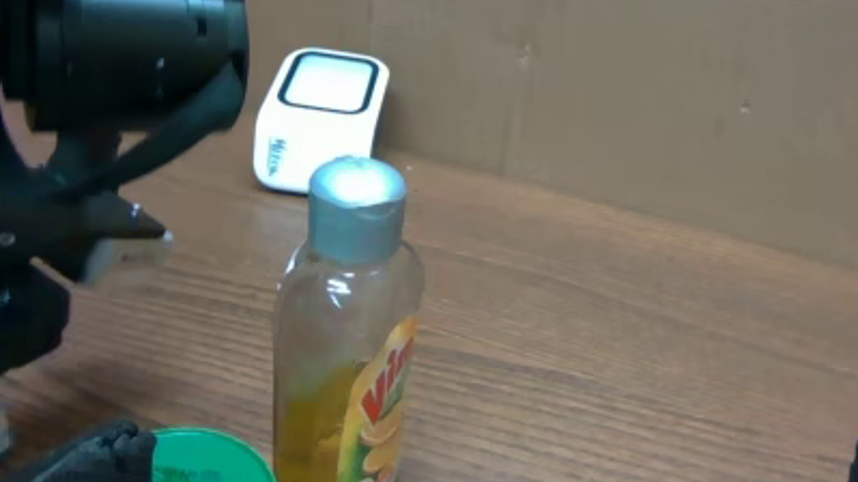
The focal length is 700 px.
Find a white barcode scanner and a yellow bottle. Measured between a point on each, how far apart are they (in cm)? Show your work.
White barcode scanner: pixel (321, 106), depth ≈ 55.1 cm
Yellow bottle: pixel (355, 272), depth ≈ 22.3 cm
Gap in the image plane ≈ 14.2 cm
Depth gap = 55.1 − 22.3 = 32.8 cm
Distance = √(gap in the image plane² + depth gap²) = √(14.2² + 32.8²) = 35.7 cm
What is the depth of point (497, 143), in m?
0.65
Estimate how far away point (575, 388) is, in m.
0.40
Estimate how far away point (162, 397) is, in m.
0.34
